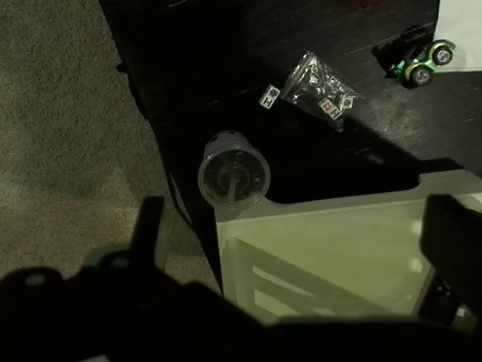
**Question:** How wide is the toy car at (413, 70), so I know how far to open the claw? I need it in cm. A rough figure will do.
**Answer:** 5

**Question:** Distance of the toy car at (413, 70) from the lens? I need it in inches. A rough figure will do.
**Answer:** 26

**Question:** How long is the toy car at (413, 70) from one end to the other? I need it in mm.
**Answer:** 78

